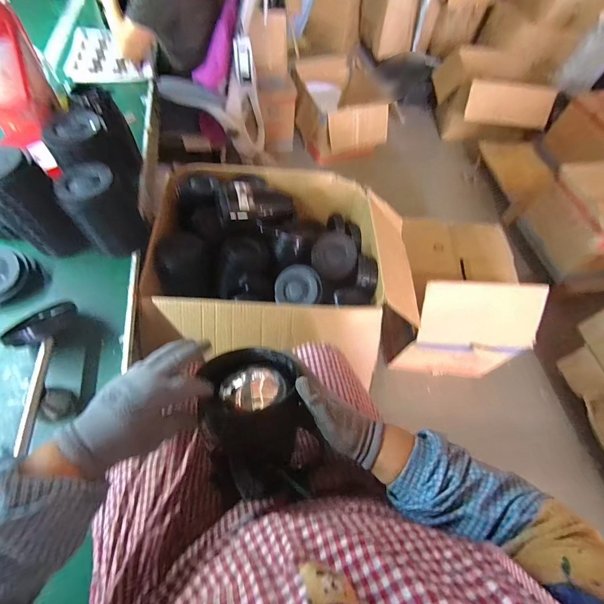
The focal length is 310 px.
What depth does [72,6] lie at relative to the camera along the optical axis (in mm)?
1391

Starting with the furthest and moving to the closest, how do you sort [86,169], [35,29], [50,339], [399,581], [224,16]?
[35,29]
[224,16]
[86,169]
[50,339]
[399,581]

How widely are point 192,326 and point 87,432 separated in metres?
0.444

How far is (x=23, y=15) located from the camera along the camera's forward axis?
1343 millimetres

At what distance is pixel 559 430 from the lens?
53.87 inches

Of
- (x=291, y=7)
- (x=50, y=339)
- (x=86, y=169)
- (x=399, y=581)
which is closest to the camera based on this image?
(x=399, y=581)

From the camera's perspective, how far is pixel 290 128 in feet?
6.857

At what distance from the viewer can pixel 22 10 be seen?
1.363 m

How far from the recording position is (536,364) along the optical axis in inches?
56.43

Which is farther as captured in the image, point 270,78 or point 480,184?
point 480,184

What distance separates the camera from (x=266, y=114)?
1976 mm

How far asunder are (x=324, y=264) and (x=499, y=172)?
1816 mm

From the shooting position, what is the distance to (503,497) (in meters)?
0.328

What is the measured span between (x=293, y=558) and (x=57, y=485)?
19.5 cm

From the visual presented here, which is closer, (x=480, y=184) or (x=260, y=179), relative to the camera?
(x=260, y=179)

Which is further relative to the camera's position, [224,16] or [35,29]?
[35,29]

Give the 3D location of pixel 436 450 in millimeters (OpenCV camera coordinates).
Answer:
(152, 168, 356)

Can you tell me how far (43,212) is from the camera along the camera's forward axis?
654mm

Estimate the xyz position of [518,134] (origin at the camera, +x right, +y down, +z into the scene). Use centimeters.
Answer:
(140.3, -108.7, 202.9)

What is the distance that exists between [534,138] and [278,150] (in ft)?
5.782

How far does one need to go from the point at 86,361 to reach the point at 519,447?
65.16 inches

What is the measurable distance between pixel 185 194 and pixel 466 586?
99.0 centimetres

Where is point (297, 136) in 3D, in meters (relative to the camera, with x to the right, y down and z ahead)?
(-0.031, -1.139, 2.153)
